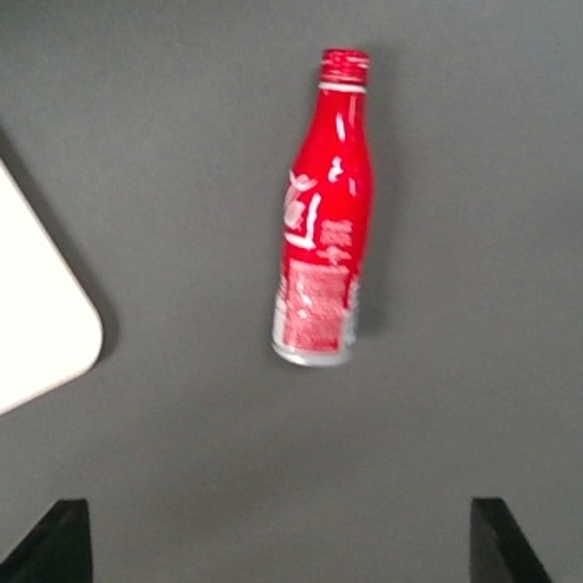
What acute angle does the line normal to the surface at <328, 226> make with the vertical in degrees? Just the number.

8

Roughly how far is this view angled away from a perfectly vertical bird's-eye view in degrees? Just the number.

17

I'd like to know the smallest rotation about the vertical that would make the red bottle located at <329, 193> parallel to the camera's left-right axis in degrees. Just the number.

84

